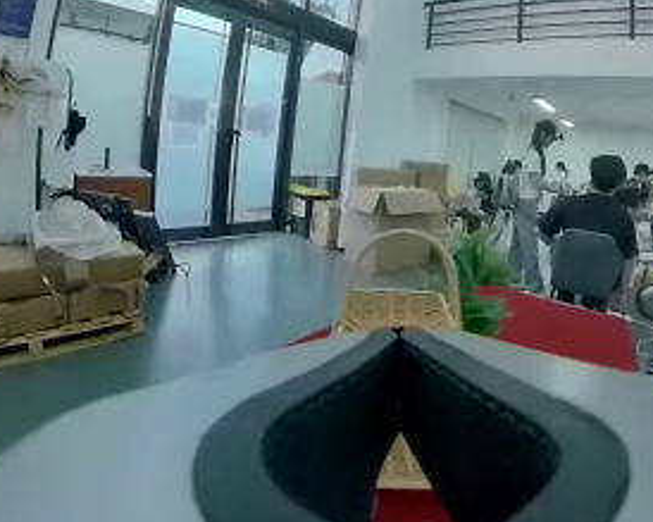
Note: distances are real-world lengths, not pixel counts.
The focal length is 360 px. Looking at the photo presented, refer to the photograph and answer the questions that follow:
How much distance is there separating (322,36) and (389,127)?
1514 mm

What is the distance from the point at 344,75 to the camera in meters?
4.288

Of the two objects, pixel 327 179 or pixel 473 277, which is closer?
pixel 473 277

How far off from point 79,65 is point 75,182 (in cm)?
99.6

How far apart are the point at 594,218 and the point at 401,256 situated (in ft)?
6.100

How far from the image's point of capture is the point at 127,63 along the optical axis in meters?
2.662

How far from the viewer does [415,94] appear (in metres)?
4.714

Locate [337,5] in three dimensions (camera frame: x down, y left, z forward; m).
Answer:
(-3.179, -0.042, 3.803)

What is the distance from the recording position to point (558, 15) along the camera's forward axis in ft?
10.360

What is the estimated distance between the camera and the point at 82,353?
5.827ft

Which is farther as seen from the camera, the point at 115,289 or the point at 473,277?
the point at 115,289

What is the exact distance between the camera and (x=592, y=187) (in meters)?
1.809

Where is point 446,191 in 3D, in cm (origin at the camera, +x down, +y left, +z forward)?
(-79.0, -142.7, 407.9)

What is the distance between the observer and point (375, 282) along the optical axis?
3.102m

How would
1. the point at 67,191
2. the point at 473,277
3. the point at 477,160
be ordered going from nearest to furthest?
the point at 473,277 < the point at 67,191 < the point at 477,160

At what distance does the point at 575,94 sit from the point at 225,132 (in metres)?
4.497

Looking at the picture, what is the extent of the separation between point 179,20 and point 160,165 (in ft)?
4.502

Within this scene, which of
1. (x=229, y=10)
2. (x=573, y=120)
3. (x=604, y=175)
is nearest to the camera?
(x=604, y=175)

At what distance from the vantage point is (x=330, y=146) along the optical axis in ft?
14.820

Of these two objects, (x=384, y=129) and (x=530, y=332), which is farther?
(x=384, y=129)

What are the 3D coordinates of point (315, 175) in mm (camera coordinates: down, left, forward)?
(-1075, 151, 4511)

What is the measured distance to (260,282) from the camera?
2973mm

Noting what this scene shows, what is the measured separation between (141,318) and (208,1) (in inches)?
112.96
